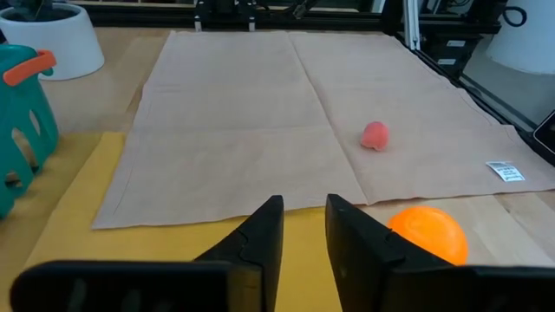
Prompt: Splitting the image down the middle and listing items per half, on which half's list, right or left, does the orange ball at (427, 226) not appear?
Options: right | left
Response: left

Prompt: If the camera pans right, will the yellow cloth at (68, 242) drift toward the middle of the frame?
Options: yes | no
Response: no

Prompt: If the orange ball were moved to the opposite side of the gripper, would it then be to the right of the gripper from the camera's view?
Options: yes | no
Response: no

